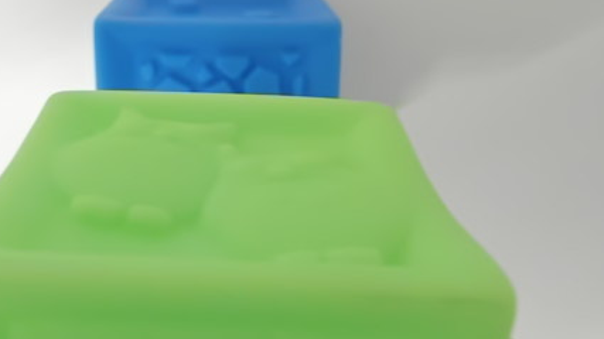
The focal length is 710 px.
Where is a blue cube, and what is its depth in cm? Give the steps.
Position in the image: (164, 37)
Edges: (95, 37), (339, 42)
Size in pixels = √((339 - 95)² + (42 - 37)²) = 244 px
True size ≈ 5.2 cm
Distance = focal length · true size / size in pixels = 710 · 5.2 / 244 = 15.1 cm
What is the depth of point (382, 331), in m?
0.070
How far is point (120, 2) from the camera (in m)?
0.174
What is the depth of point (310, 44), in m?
0.154
